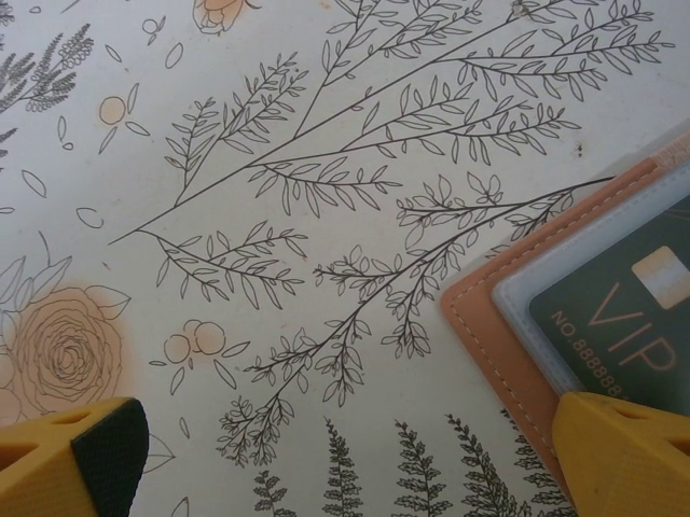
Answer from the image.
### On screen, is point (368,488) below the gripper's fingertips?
yes

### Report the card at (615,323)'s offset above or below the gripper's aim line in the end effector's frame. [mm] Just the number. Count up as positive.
21

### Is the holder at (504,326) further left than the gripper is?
no

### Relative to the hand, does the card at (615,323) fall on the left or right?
right

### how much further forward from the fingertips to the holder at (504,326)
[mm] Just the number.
14

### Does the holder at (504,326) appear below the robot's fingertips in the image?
no

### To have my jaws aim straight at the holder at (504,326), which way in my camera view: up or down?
up

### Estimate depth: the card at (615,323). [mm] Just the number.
88

